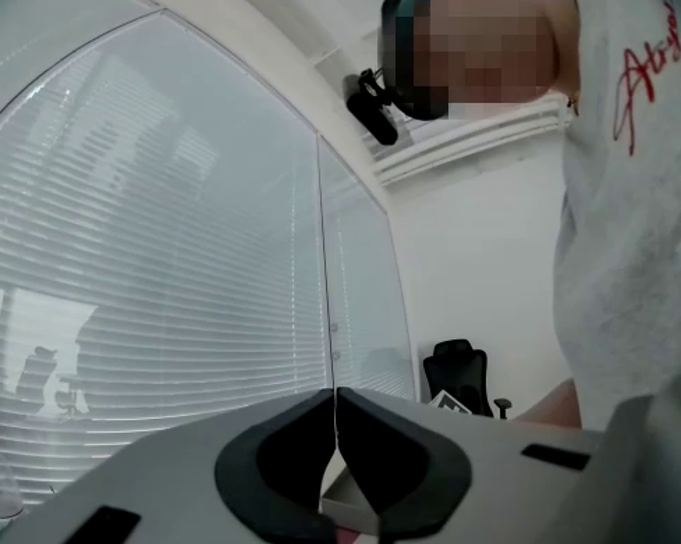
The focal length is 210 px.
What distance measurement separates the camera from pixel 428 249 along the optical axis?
76.52 inches

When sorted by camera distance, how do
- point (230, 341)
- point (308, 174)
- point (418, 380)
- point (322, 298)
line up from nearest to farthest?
point (230, 341), point (322, 298), point (308, 174), point (418, 380)

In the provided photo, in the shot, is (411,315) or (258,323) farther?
(411,315)

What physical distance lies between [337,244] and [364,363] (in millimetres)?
595

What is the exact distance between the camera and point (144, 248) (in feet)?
1.114

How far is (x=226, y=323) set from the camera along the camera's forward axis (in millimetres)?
462

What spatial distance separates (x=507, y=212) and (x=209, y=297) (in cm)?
227.5

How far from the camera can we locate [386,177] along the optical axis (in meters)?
2.054

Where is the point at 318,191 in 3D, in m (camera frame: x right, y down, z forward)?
(-0.108, -0.402, 1.012)

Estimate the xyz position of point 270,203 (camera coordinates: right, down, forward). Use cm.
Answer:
(-24.5, -24.6, 71.4)

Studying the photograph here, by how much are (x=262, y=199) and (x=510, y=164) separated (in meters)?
2.412

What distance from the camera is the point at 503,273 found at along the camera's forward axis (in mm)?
1519

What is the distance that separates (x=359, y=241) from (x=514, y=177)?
5.936 ft

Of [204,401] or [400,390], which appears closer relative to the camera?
[204,401]

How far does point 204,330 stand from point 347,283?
69.2 cm

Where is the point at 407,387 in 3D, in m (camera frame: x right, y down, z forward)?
(0.486, 0.821, 1.332)

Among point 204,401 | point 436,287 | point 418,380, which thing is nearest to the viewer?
point 204,401

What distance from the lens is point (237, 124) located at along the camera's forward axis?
25.77 inches

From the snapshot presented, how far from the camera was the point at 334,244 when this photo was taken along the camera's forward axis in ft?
3.305

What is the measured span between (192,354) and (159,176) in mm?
429

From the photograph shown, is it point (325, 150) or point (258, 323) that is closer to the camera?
point (258, 323)

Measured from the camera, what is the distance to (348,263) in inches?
42.38

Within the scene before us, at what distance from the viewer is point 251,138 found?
0.705m
